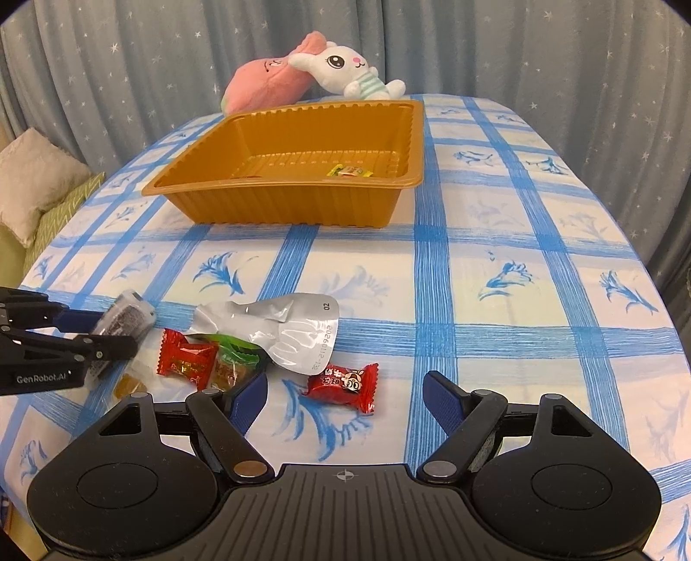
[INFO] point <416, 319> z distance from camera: 209 mm
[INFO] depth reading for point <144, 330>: 213 mm
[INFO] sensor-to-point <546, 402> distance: 77 mm
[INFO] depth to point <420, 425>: 161 mm
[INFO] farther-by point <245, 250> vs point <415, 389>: 103 mm
